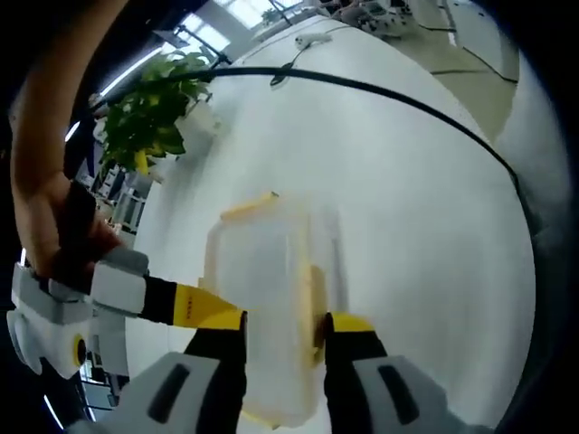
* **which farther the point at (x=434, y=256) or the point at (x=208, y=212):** point at (x=208, y=212)
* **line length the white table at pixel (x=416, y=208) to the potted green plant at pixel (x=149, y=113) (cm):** 50.0
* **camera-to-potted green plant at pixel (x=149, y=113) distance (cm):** 28.7
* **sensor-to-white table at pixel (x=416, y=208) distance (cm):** 14.1
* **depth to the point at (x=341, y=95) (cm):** 24.3
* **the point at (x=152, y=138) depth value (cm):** 31.8
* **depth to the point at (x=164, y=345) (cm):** 30.4
